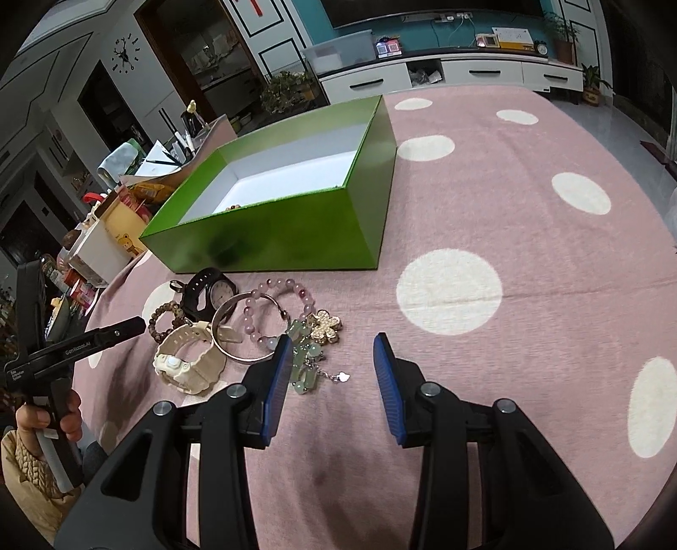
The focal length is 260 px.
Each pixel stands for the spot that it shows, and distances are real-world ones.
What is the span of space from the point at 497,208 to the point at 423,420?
0.188 m

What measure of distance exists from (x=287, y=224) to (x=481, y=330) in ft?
0.462

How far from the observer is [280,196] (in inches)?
12.23

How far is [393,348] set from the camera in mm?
150

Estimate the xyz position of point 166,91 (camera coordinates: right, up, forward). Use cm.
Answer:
(-170.8, 185.6, 171.3)

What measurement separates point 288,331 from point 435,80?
74.76 inches

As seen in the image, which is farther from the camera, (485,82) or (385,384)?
(485,82)

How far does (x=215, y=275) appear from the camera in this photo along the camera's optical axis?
0.804 feet

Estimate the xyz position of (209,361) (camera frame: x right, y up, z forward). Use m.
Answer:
(-0.093, -0.064, 0.169)

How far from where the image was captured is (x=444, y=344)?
0.457 ft

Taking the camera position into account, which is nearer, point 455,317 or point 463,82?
point 455,317

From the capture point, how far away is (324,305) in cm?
18.8

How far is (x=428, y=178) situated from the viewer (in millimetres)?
237

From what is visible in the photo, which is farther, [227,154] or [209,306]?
[227,154]

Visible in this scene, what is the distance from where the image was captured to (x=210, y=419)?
0.061m

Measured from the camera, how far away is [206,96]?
2.228 metres
